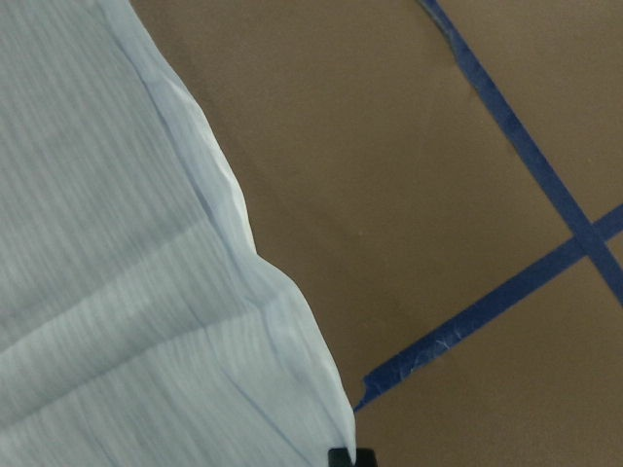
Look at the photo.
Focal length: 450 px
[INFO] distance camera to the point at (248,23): 21.0 cm
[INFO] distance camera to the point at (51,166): 19.3 cm
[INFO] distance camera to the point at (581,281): 19.9 cm
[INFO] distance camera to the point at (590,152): 20.9 cm
